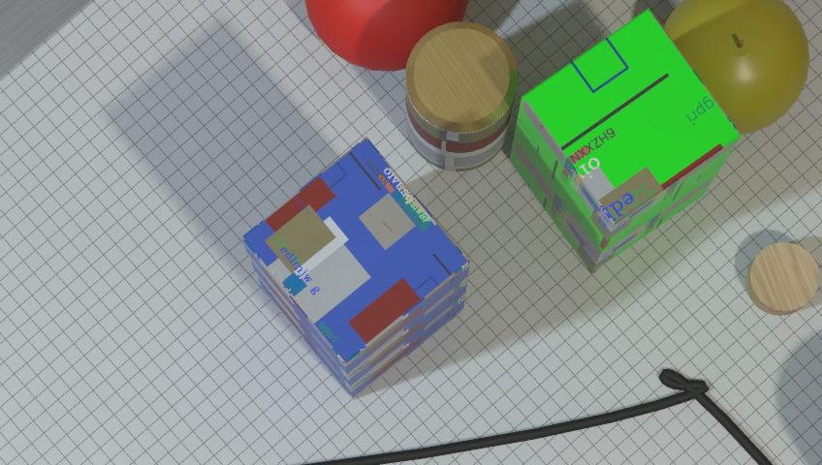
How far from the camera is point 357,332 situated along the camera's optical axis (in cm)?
143.7

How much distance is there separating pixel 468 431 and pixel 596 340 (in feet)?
0.26

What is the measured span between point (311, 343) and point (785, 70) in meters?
0.27

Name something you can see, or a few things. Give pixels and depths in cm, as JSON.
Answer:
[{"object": "can", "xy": [459, 95], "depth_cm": 152.5}]

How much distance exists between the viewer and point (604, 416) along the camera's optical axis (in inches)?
64.35

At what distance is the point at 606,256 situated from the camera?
5.261 feet

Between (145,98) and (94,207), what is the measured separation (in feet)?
0.20

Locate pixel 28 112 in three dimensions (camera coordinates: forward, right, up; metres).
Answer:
(1.660, -0.195, 0.061)

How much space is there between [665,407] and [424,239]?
9.61 inches

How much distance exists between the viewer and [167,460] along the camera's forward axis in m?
1.64

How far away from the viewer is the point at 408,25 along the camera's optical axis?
1595 mm

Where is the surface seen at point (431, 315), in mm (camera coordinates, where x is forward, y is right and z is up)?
(1539, 10, -39)

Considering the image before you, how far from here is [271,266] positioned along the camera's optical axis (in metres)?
1.44

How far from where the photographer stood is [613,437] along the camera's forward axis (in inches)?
64.49

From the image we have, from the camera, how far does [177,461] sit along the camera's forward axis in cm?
163.7
